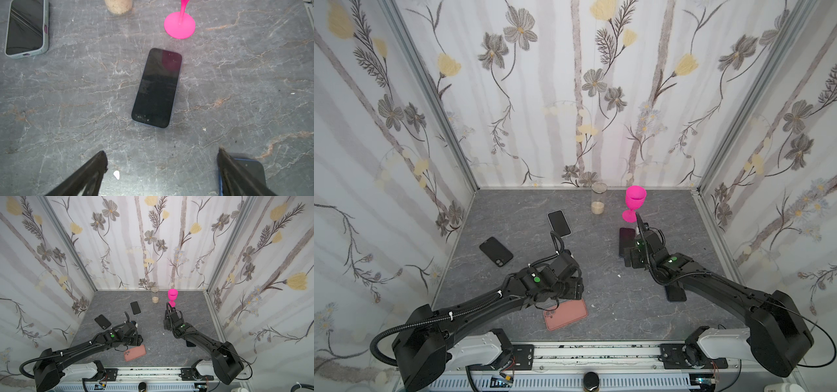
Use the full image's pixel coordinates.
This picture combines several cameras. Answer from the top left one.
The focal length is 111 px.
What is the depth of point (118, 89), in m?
0.217
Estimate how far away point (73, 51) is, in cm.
23.7
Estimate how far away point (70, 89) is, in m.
0.214
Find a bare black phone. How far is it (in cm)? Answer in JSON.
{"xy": [157, 87], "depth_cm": 21.2}
